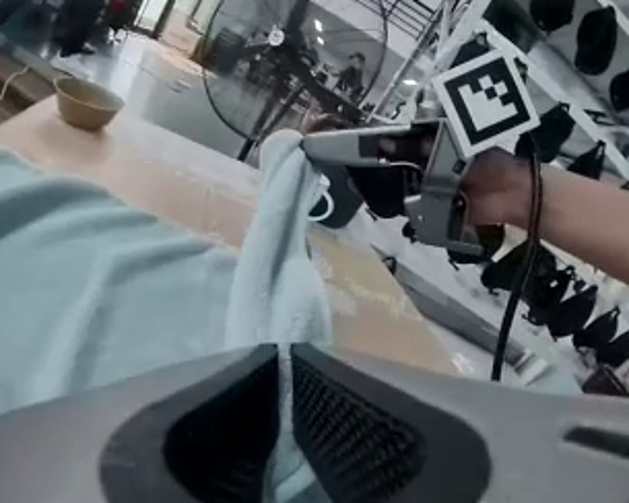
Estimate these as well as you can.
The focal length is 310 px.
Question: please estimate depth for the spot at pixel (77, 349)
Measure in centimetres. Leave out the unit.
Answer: 17.9

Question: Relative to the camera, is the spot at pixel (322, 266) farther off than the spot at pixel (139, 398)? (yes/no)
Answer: yes

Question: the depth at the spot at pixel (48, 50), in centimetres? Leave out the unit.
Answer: 155.9

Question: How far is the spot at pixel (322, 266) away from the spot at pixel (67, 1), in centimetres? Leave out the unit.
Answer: 379.6

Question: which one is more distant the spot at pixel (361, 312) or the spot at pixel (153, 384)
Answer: spot at pixel (361, 312)

